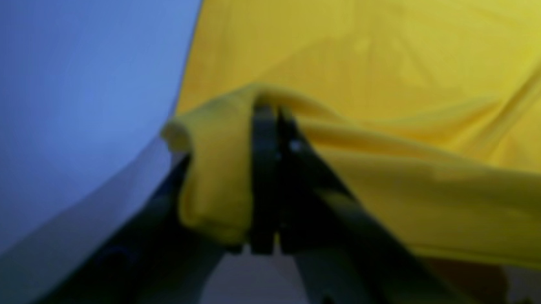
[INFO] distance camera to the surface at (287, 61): 26.9 cm
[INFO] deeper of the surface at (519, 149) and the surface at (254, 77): the surface at (519, 149)
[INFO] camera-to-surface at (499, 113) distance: 32.3 cm
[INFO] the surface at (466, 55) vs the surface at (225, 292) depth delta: 13.2 cm
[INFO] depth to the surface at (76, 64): 22.2 cm
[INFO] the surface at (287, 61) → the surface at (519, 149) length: 22.7 cm
